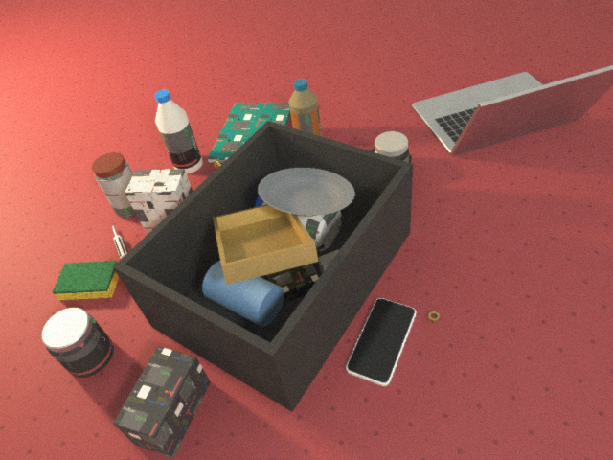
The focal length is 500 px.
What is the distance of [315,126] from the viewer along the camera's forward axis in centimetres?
114.2

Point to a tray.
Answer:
[261,239]

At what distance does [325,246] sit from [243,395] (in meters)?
0.299

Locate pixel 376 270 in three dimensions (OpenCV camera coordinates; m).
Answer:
(0.120, 0.069, 0.861)

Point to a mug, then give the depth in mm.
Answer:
[244,295], 776 mm

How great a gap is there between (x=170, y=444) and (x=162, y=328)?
198 millimetres

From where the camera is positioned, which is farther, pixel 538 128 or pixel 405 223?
pixel 538 128

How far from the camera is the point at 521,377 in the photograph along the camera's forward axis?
742 millimetres

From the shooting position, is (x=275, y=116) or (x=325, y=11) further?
(x=325, y=11)

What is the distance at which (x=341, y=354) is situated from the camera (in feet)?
2.633

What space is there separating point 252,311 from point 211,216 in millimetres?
214

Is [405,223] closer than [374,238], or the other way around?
[374,238]

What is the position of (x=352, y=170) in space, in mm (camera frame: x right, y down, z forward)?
(83, -107, 904)

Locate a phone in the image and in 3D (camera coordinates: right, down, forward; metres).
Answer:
[381,341], at (0.119, 0.177, 0.799)

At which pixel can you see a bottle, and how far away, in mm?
[177,133], 1078 mm

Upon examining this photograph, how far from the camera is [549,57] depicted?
1.297 m

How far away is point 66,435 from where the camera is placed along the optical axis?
767 mm

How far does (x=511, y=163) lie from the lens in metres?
1.049

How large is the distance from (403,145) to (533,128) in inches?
13.96

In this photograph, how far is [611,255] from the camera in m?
0.866

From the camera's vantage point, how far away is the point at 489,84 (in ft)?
4.022
